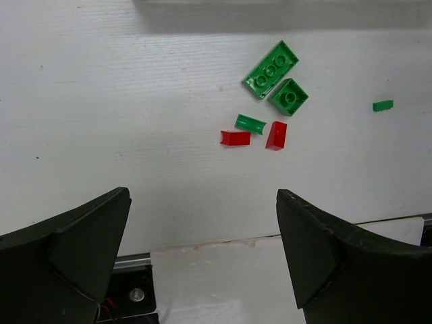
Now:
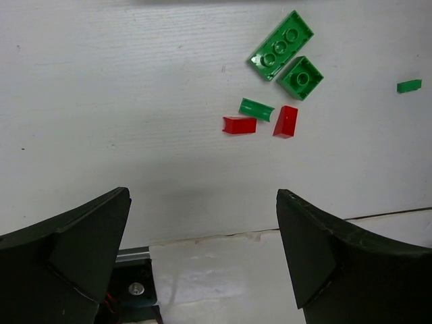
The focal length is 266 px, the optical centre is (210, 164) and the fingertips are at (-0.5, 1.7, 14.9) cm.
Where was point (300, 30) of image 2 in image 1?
[287, 56]
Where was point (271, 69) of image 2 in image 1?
[262, 89]
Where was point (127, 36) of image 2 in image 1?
[137, 59]
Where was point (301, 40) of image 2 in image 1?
[288, 65]
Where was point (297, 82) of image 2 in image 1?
[286, 100]
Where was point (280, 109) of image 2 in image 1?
[271, 124]
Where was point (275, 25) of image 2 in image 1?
[266, 52]
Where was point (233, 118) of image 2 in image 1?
[230, 131]
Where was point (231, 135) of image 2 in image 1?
[228, 147]
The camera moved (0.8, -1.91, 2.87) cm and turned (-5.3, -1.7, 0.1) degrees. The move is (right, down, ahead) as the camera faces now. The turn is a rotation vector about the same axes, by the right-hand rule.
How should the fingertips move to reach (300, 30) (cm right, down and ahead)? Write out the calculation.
Match in image 1: (287, 56)
Lens distortion: small
Corrected for the turn = (287, 56) rotated by (5.3, 1.7, -0.1) degrees = (299, 25)
Disparity in y = 25 - 30 = -5 px, too small to triangulate
Depth by eye ≈ 26.6 cm
Right of the camera ≈ 9.0 cm
Down from the camera ≈ -13.6 cm
Offset = (right, down, depth) - fingertips = (9.0, -13.6, 26.6) - (-0.5, 1.7, 14.9) = (9.5, -15.3, 11.7) cm
Between the fingers? no
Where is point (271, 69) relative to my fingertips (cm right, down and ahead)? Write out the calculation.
Match in image 1: (262, 89)
Lens distortion: small
Corrected for the turn = (262, 89) rotated by (5.3, 1.7, -0.1) degrees = (272, 61)
Disparity in y = 61 - 69 = -8 px, too small to triangulate
Depth by eye ≈ 27.5 cm
Right of the camera = (x - centre x) * depth / focal length = (271 - 210) * 27.5 / 266 = 6.3 cm
Down from the camera = (y - centre y) * depth / focal length = (69 - 164) * 27.5 / 266 = -9.8 cm
Offset = (right, down, depth) - fingertips = (6.3, -9.8, 27.5) - (-0.5, 1.7, 14.9) = (6.8, -11.5, 12.6) cm
Between the fingers? no
